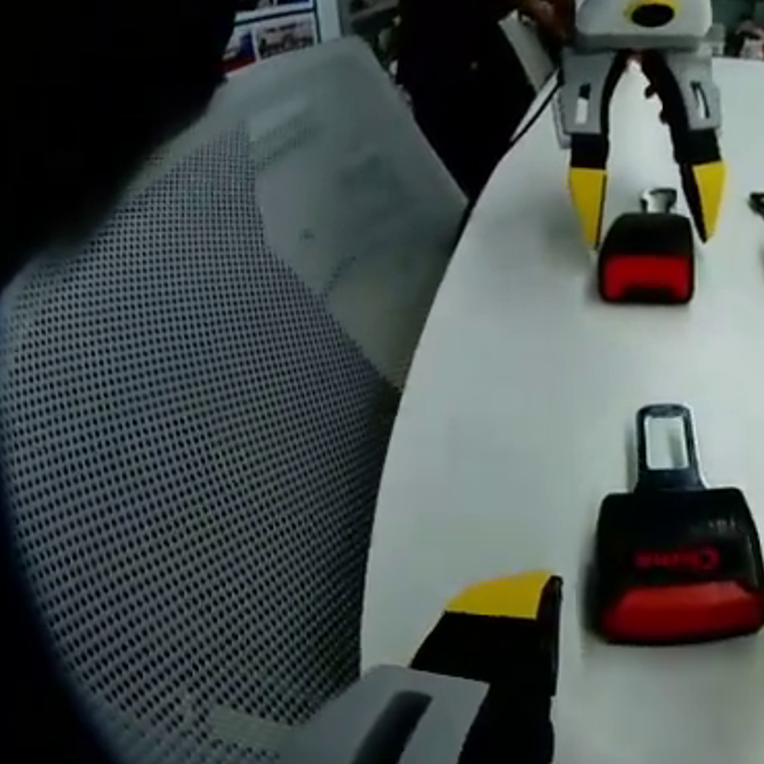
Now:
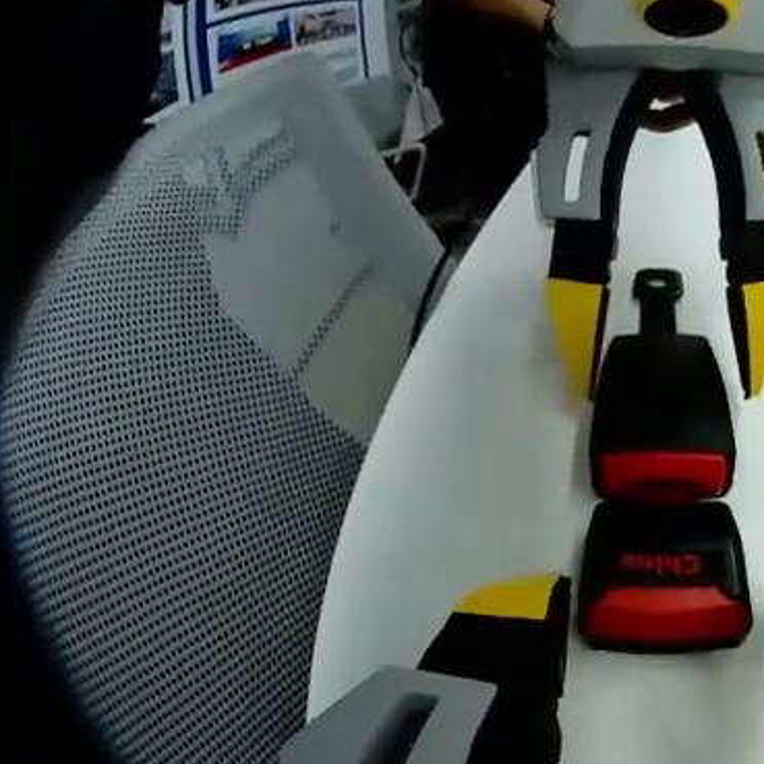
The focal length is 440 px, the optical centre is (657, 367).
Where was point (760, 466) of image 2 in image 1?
[729, 288]
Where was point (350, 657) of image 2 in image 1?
[423, 448]
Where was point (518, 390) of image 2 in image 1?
[544, 263]
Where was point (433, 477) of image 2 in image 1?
[487, 318]
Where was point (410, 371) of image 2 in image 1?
[453, 266]
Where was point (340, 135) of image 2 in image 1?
[381, 98]
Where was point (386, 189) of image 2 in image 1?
[418, 141]
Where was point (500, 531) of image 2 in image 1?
[546, 338]
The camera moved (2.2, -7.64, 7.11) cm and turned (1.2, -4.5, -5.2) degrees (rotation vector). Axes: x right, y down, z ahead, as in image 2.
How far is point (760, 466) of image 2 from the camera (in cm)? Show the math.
Same point in image 1: (729, 288)
Lens distortion: small
Corrected for the turn = (729, 288) rotated by (-1.2, 4.5, 5.2) degrees = (771, 305)
Disparity in y = 305 - 466 = -161 px
Pixels from centre = 305 - 367 = -62 px
Depth = (focal length * move down - pixels from centre * move ahead) / disparity = (440 * (-7.64) - (-62) * 7.11) / (-161) = (-3361.6 - (-440.82)) / (-161) = -2920.78 / (-161) = 18.1 cm
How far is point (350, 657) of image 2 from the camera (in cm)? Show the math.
Same point in image 1: (423, 448)
Lens distortion: too large to triangulate
Depth by eye: about 10.5 cm
